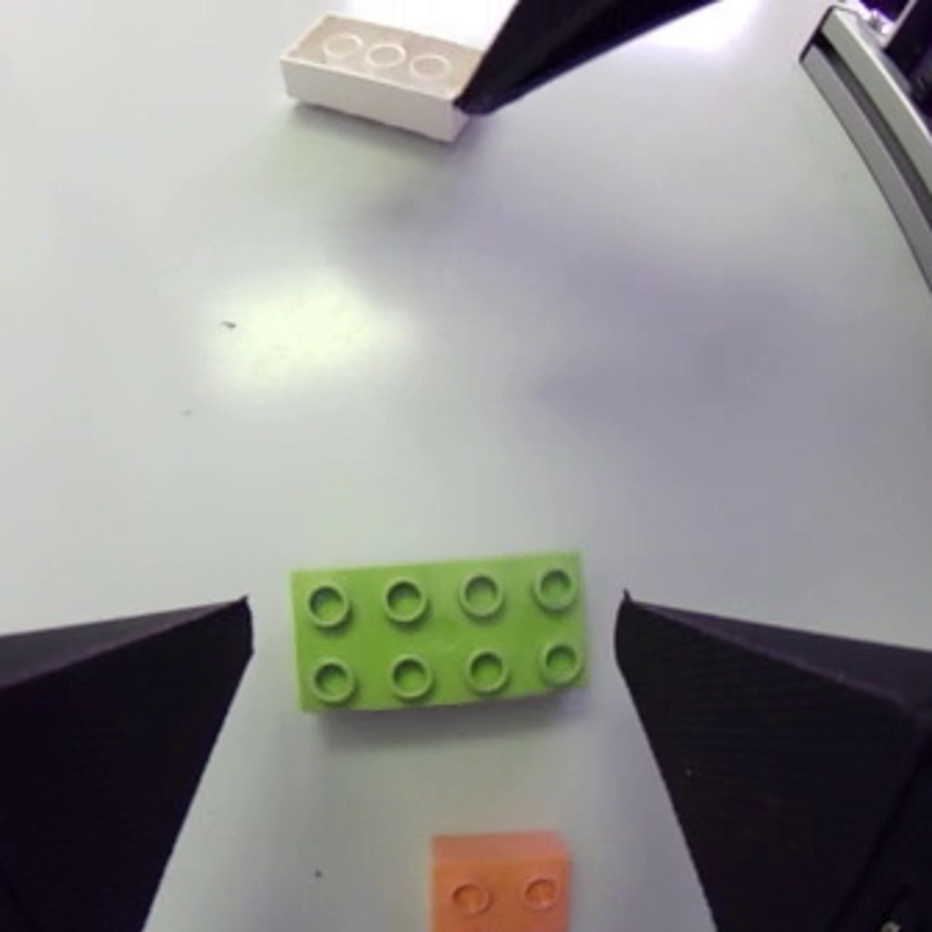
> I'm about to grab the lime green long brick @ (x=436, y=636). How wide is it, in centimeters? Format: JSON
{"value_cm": 3.1}
